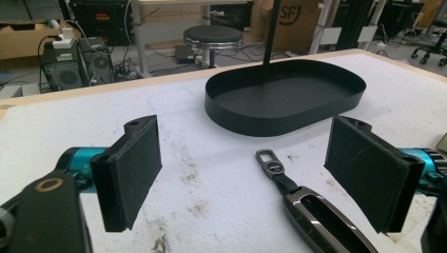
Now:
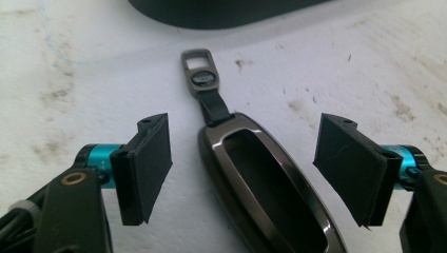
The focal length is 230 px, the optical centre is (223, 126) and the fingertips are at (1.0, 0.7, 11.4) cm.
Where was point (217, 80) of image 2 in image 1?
[283, 168]
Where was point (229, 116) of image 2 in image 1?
[298, 188]
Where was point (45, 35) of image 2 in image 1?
[171, 142]
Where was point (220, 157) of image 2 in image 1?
[300, 209]
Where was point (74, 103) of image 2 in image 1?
[201, 183]
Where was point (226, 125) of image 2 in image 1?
[299, 192]
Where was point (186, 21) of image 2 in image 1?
[253, 132]
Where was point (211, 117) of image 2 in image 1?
[289, 188]
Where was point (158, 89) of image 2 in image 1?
[247, 173]
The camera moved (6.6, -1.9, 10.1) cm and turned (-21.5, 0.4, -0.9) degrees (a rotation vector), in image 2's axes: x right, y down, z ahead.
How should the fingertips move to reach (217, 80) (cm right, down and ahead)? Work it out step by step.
In image 1: (283, 168)
Lens distortion: small
With the camera's turn undone = (283, 168) rotated by (21.5, -0.4, 0.9) degrees = (281, 82)
Disparity in x = 281 - 217 = 64 px
Pixels from centre = 281 - 223 = 58 px
Depth = (focal length * move right - pixels from centre * move ahead) / disparity = (230 * 6.6 - 58 * 10.1) / 64 = (1518 - 585.8) / 64 = 932.2 / 64 = 14.6 cm
Right of the camera = (x - centre x) * depth / focal length = (217 - 223) * 14.6 / 230 = -0.4 cm
Down from the camera = (y - centre y) * depth / focal length = (80 - 126) * 14.6 / 230 = -2.9 cm
Offset = (right, down, depth) - fingertips = (-0.4, -2.9, 14.6) - (1.0, 0.7, 11.4) = (-1.4, -3.6, 3.2) cm
If I closed now, would that point be between the fingertips? no
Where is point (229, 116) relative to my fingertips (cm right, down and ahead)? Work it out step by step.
In image 1: (298, 188)
Lens distortion: small
With the camera's turn undone = (298, 188) rotated by (21.5, -0.4, 0.9) degrees = (294, 101)
Disparity in x = 294 - 229 = 65 px
Pixels from centre = 294 - 223 = 71 px
Depth = (focal length * move right - pixels from centre * move ahead) / disparity = (230 * 6.6 - 71 * 10.1) / 65 = (1518 - 717.1) / 65 = 800.9 / 65 = 12.3 cm
Right of the camera = (x - centre x) * depth / focal length = (229 - 223) * 12.3 / 230 = 0.3 cm
Down from the camera = (y - centre y) * depth / focal length = (116 - 126) * 12.3 / 230 = -0.5 cm
Offset = (right, down, depth) - fingertips = (0.3, -0.5, 12.3) - (1.0, 0.7, 11.4) = (-0.7, -1.2, 0.9) cm
If I closed now, would that point be between the fingertips? maybe
